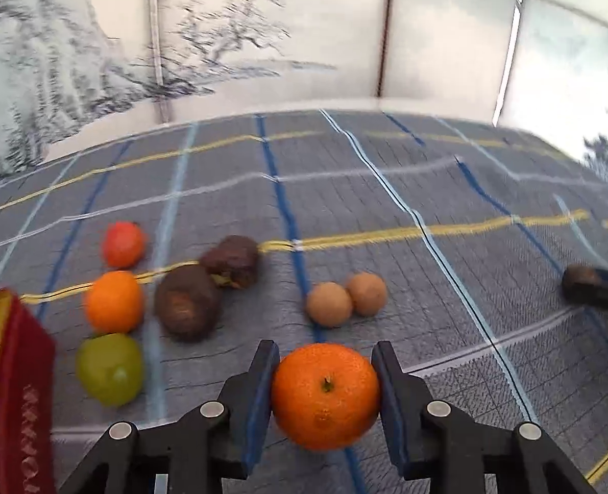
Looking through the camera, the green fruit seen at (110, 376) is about 4.6 in away.
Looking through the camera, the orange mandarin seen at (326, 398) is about 3.3 in away.
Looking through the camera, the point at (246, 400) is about 3.1 in away.
